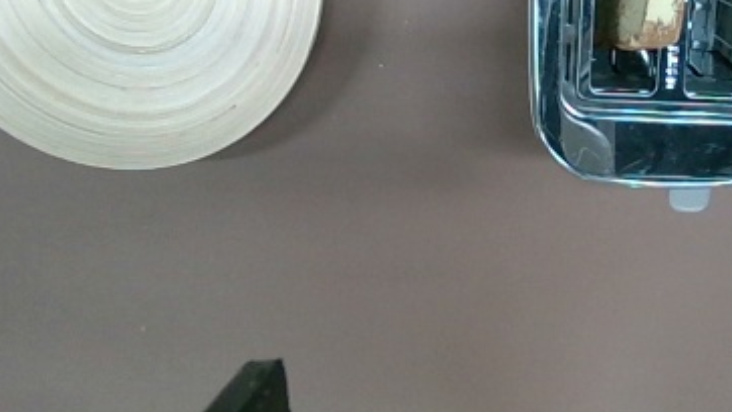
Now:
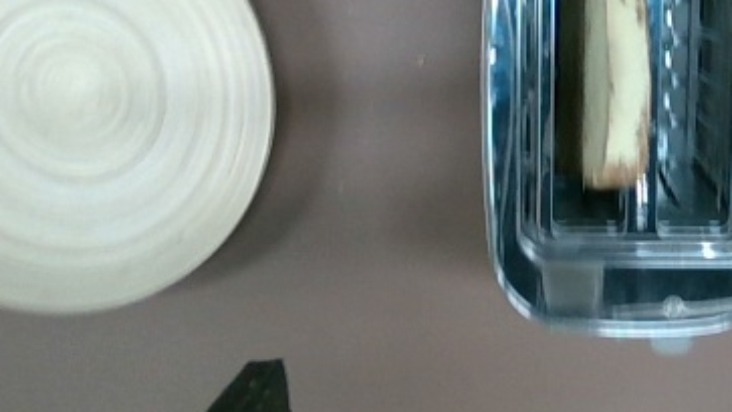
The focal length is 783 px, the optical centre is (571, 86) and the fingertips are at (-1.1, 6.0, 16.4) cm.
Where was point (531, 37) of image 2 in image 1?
out of view
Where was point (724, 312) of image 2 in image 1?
out of view
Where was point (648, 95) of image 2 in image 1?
out of view
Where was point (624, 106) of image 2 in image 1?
out of view
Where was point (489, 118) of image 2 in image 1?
out of view
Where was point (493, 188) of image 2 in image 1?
[537, 51]
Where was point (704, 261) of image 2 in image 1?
[726, 119]
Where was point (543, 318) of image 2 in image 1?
[576, 170]
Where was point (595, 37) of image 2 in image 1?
out of view
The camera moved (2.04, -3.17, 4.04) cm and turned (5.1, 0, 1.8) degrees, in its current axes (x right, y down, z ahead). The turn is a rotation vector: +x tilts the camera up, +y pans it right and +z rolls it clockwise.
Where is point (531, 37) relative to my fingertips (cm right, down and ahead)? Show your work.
Match in image 1: out of view, so can't triangulate
Estimated depth: about 37.5 cm
Right of the camera = (x - centre x) * depth / focal length = (531 - 571) * 37.5 / 783 = -1.9 cm
Down from the camera = (y - centre y) * depth / focal length = (37 - 86) * 37.5 / 783 = -2.3 cm
From the fingertips = (right, down, depth) - fingertips = (-1.9, -2.3, 37.5) - (-1.1, 6.0, 16.4) = (-0.8, -8.3, 21.1) cm
Is that point where the fingertips would close? no
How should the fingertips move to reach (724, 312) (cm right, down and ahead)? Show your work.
Match in image 1: out of view, so can't triangulate
Estimated depth: about 39.0 cm
Right of the camera = (x - centre x) * depth / focal length = (724 - 571) * 39.0 / 783 = 7.6 cm
Down from the camera = (y - centre y) * depth / focal length = (312 - 86) * 39.0 / 783 = 11.3 cm
From the fingertips = (right, down, depth) - fingertips = (7.6, 11.3, 39.0) - (-1.1, 6.0, 16.4) = (8.7, 5.3, 22.6) cm
Is that point where the fingertips would close? no
